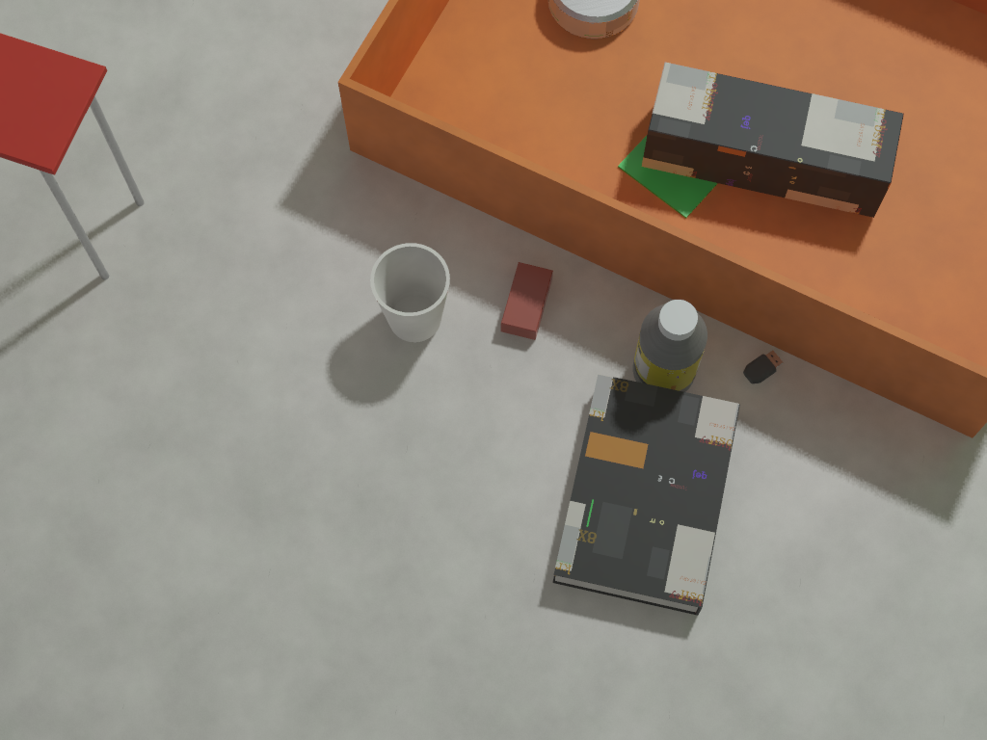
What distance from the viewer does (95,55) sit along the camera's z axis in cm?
149.1

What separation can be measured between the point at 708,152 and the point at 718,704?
1.531 ft

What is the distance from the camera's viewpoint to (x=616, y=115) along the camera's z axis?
57.64 inches

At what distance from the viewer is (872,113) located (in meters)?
1.384

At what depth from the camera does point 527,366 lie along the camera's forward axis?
4.536ft

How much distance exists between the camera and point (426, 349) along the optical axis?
4.555 ft

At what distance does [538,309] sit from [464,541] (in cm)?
21.0

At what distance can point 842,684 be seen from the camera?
128.7 centimetres

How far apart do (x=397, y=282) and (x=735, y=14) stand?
0.420 metres

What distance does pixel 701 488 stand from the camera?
131.4 centimetres

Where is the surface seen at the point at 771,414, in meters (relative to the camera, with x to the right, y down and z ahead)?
(0.236, 0.038, 1.367)

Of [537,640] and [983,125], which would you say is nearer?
[537,640]

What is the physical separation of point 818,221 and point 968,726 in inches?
17.69

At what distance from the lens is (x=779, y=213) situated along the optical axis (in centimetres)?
142.9

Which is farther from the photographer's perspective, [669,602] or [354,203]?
[354,203]

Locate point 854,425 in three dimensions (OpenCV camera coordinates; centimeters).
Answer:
(30.6, 4.7, 136.3)

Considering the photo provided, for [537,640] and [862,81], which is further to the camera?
[862,81]
